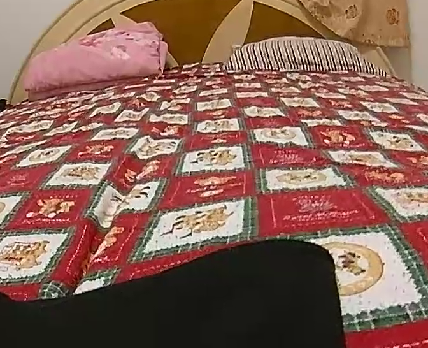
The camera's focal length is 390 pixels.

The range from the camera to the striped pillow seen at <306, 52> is 1.485 m.
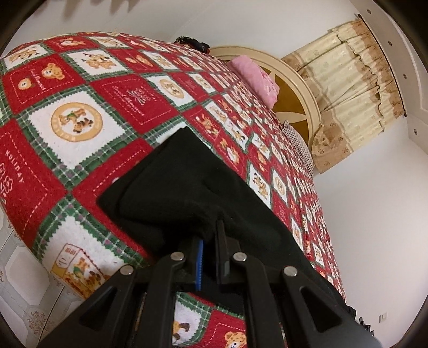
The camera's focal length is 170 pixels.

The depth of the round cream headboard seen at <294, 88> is 1.369 m.
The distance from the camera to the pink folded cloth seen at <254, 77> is 1.142 m.
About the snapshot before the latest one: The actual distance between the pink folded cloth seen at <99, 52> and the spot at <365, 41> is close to 1.165 m.
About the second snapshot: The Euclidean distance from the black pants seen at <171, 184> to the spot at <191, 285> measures 0.096 m.
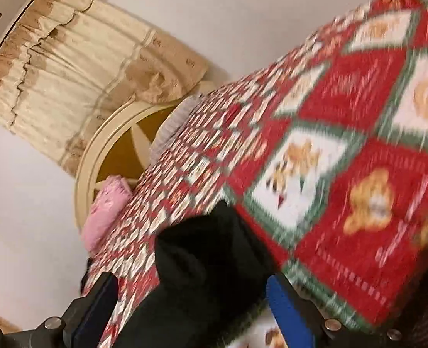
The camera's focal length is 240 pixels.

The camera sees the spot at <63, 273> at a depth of 1.960 m.
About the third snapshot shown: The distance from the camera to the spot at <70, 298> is 1.810 m.
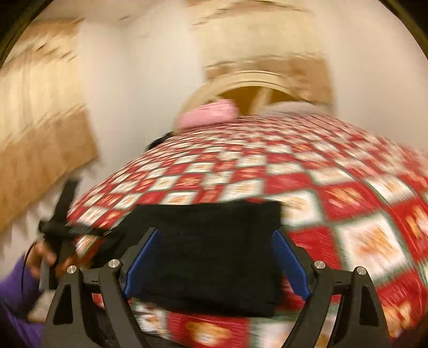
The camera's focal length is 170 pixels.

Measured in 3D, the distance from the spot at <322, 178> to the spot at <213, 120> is 1.364 m.
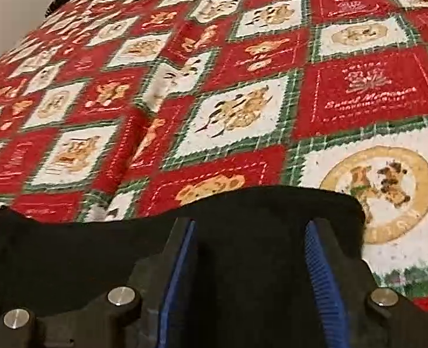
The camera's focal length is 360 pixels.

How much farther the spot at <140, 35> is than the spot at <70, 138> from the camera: 0.139 m.
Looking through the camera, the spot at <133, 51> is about 0.439 m away.
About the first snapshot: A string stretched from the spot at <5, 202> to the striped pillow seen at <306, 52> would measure 1.327 m.
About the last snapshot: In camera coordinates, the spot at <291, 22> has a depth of 0.351 m.
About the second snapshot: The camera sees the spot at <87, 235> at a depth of 0.082 m.
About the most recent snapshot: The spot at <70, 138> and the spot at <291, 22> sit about 0.257 m from each other.
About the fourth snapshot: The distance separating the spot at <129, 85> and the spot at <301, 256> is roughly 2.615 m.
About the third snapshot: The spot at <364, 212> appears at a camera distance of 0.096 m.
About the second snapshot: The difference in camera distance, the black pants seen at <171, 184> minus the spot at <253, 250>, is -0.035 m.
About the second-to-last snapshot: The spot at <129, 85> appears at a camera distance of 1.812 m.
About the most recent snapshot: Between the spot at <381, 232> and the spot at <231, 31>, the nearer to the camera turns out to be the spot at <381, 232>.
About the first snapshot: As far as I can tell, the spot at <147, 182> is 0.437 m from the camera.
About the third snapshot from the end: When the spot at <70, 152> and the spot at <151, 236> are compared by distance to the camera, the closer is the spot at <151, 236>.
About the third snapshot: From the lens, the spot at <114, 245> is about 1.066 m away.
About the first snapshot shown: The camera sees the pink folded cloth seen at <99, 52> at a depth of 1.465 m.
